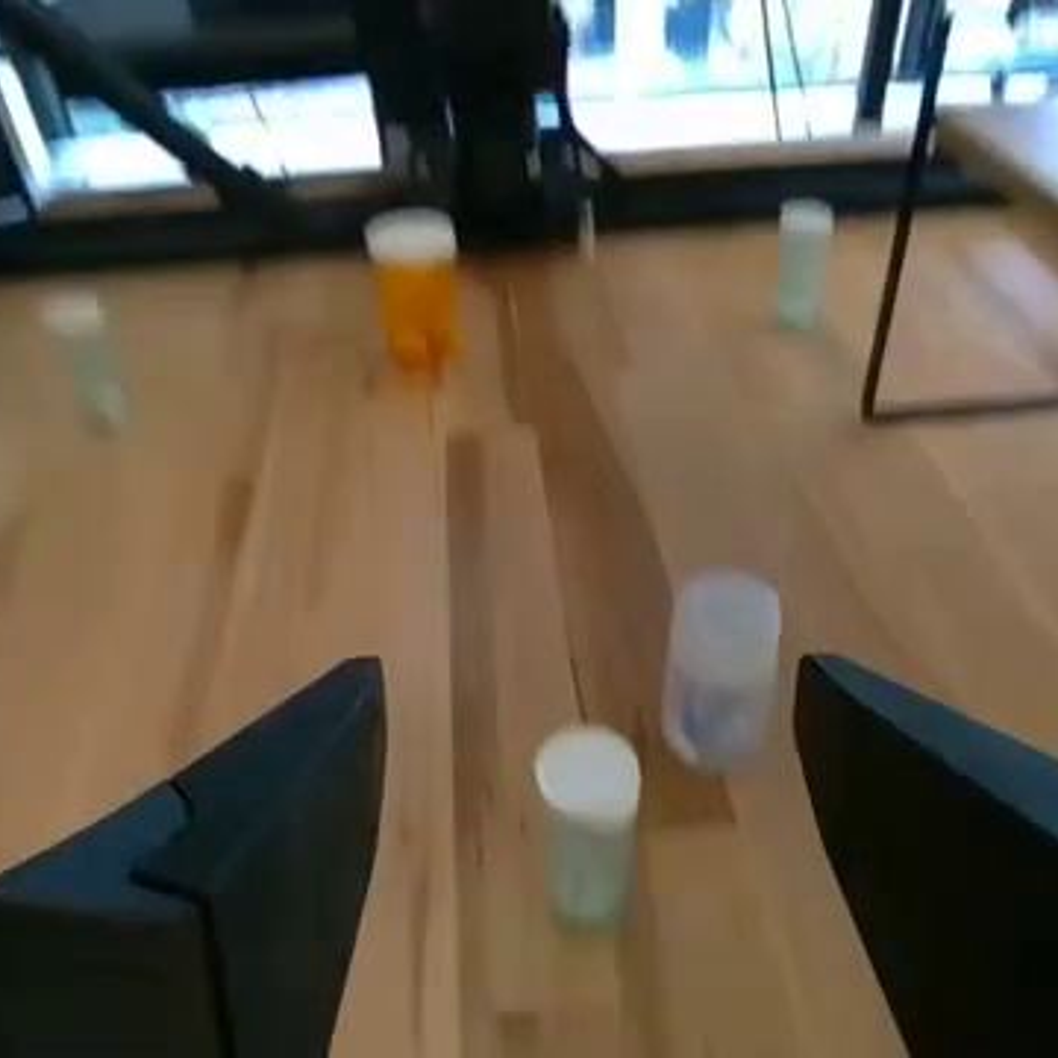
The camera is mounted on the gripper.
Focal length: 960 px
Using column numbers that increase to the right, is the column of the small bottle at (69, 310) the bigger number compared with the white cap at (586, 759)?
no
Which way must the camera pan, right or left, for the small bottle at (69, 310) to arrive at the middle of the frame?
left
